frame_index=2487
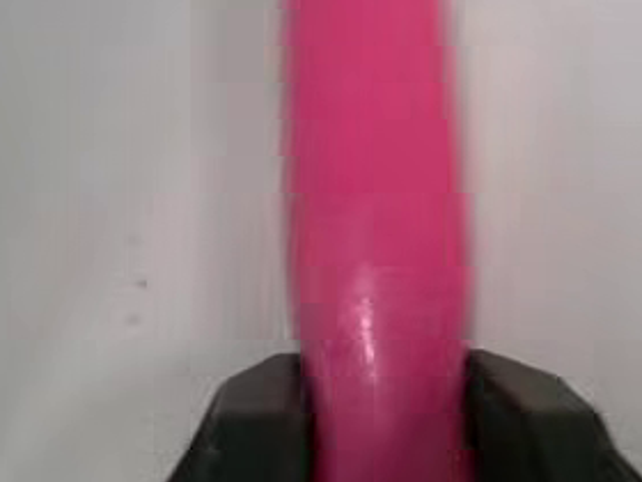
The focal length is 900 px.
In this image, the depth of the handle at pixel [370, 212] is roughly 9.7 centimetres.
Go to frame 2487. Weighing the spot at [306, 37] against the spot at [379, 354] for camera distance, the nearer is the spot at [379, 354].
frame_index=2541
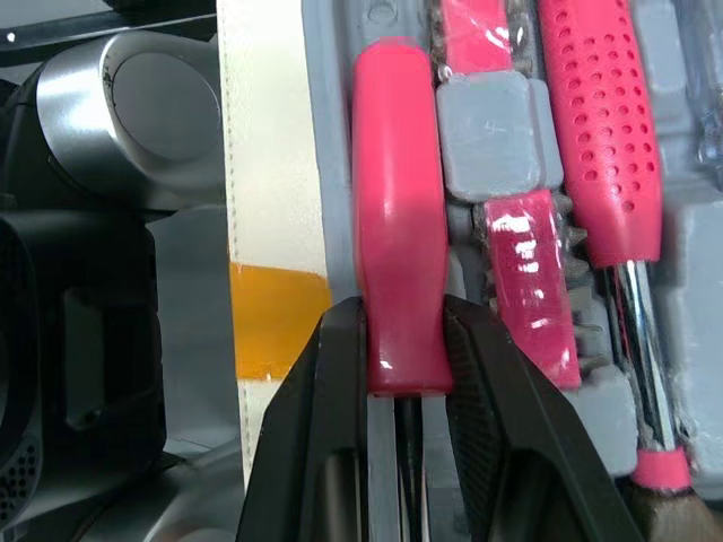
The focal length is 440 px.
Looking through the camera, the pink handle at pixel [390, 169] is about 9.5 centimetres away.
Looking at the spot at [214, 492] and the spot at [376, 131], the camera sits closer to the spot at [376, 131].
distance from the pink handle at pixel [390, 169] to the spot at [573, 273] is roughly 4.9 centimetres
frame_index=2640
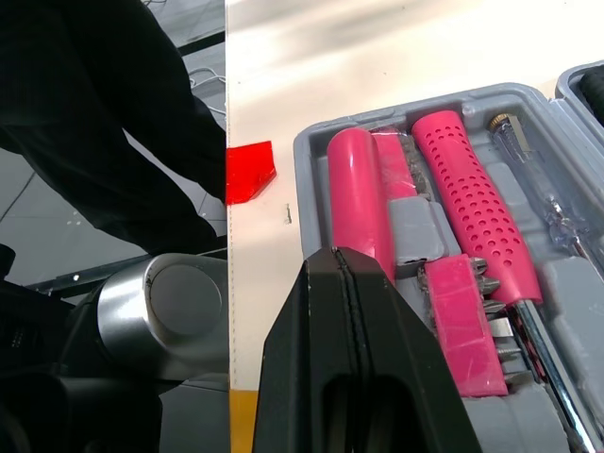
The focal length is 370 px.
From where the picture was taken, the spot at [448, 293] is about 12.2 centimetres away.
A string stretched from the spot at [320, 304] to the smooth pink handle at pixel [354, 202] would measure 8.7 centimetres.
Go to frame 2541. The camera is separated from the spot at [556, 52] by 10.5 centimetres.
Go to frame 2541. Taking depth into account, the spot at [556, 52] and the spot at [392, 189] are 5.4 centimetres apart.
